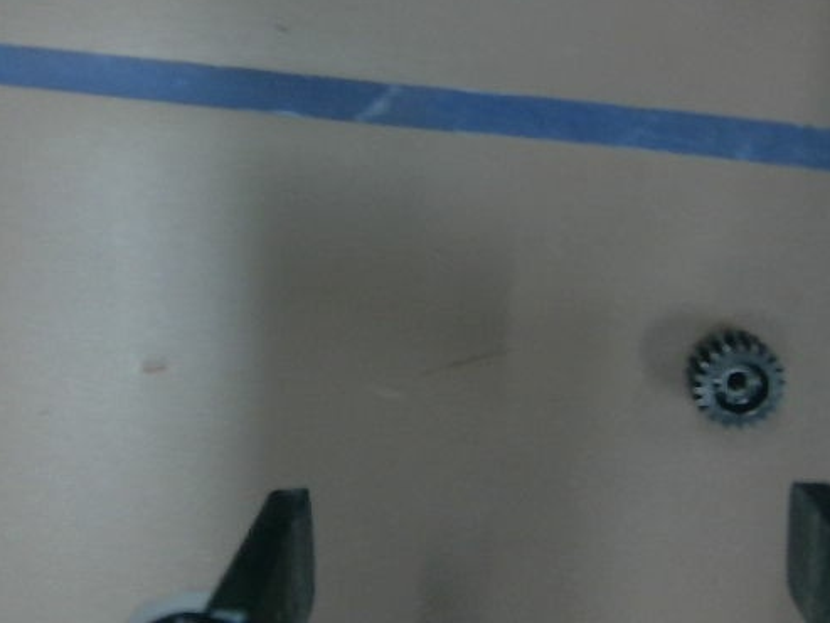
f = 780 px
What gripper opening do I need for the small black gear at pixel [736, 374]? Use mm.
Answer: 22 mm
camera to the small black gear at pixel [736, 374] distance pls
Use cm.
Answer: 19.0 cm
